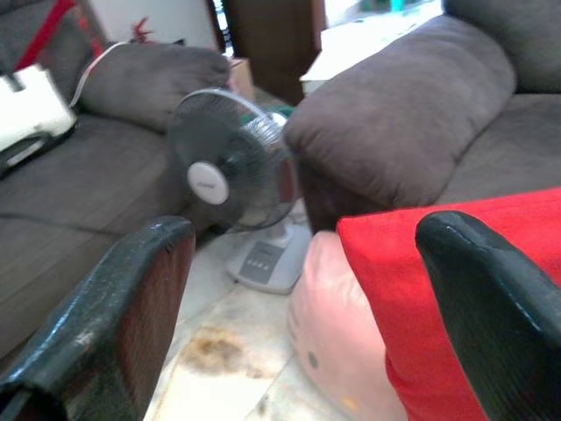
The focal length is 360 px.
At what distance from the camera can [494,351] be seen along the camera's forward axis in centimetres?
6.9

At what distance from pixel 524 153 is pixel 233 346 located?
2.411ft

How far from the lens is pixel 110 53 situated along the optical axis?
3.453 ft

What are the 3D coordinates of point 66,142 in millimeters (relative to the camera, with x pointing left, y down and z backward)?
(535, -165, -874)

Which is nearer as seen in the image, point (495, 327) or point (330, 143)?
point (495, 327)

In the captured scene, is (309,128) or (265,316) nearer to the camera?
(309,128)

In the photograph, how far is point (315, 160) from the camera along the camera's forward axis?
58.0 centimetres

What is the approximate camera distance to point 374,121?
1.845ft

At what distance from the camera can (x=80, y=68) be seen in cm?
106.7

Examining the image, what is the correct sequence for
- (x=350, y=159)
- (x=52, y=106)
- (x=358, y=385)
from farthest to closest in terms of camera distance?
(x=52, y=106)
(x=358, y=385)
(x=350, y=159)

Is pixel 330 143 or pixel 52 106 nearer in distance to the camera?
pixel 330 143

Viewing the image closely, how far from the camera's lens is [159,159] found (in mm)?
849

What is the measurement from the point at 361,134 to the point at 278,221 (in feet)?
1.037

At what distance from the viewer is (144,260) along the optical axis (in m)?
0.070

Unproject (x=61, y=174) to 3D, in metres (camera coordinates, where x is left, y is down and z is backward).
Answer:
(0.492, -0.078, -0.788)

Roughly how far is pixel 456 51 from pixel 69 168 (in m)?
0.870

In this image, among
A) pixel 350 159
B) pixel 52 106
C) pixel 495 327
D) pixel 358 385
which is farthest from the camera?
pixel 52 106

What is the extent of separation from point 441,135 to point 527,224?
359 mm

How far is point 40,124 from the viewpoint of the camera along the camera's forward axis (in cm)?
88.7

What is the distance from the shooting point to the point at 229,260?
103.9 cm

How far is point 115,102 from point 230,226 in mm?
476

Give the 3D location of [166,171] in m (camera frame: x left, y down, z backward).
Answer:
(0.281, -0.091, -0.854)

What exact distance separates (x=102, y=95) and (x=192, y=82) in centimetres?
31.5
